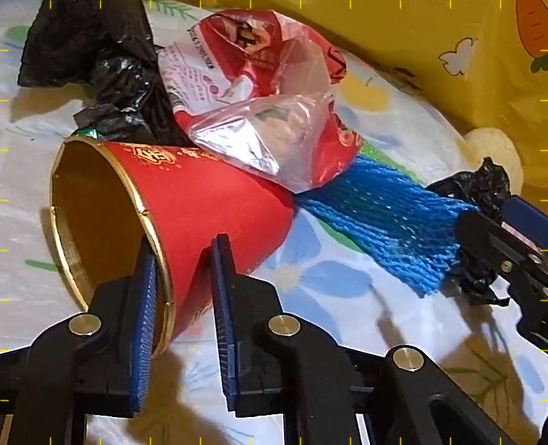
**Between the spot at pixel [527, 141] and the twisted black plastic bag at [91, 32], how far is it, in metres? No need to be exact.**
Approx. 0.80m

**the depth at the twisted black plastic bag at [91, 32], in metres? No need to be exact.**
Approx. 0.18m

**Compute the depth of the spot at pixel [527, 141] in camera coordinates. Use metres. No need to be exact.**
Approx. 0.69m

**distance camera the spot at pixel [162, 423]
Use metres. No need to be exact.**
Approx. 0.13m

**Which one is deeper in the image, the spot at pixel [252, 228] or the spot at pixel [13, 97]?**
The spot at pixel [13, 97]

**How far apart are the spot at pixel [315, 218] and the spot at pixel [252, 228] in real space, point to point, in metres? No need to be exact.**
Approx. 0.11m

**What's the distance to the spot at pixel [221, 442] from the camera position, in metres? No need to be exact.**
Approx. 0.14m

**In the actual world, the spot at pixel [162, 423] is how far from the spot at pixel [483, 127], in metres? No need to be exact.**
Approx. 0.63m

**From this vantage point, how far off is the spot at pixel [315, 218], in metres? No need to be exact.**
Approx. 0.26m

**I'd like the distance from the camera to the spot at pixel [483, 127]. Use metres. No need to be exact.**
Approx. 0.59m

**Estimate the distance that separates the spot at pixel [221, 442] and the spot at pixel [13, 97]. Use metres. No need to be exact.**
Approx. 0.21m

